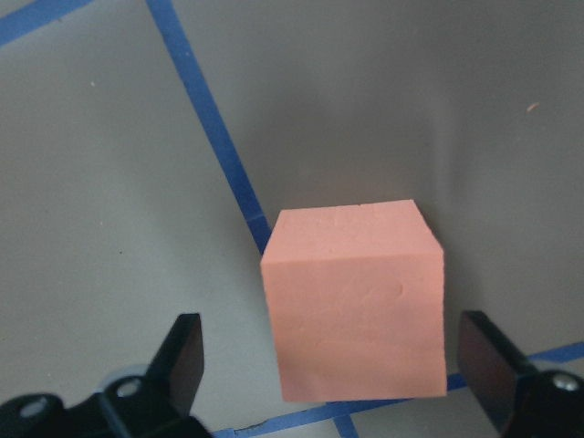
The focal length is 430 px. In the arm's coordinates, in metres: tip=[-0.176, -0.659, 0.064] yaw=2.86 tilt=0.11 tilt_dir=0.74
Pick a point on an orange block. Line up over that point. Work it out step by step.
Orange block: pixel (353, 273)
Spot straight below the gripper: (330, 320)
Error right in the picture ≈ 0.008 m
Error up in the picture ≈ 0.022 m
Picture right, in the arm's axes = (cos(yaw), sin(yaw)) = (cos(2.86), sin(2.86)) = (-0.961, 0.278)
Picture up, in the arm's axes = (-sin(yaw), cos(yaw)) = (-0.278, -0.961)
Move = error right × picture right + error up × picture up = 0.008 × (-0.961, 0.278) + 0.022 × (-0.278, -0.961) = (-0.014, -0.019) m
Goal = tip + move = (-0.176, -0.659) + (-0.014, -0.019) = (-0.190, -0.678) m
Length of the move = √((-0.014)² + (-0.019)²) = 0.024 m
Lined up before the move (within 0.02 m)? 0.024 ≥ 0.02, so no
